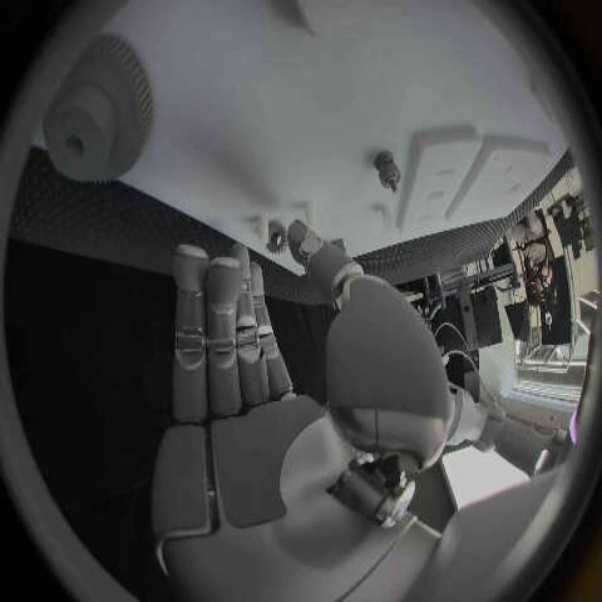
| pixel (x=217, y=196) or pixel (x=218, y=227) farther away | Pixel (x=218, y=227) |
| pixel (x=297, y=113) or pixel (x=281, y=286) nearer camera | Pixel (x=297, y=113) |
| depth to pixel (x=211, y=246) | 16.3 cm |
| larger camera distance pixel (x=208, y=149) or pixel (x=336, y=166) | Pixel (x=336, y=166) |
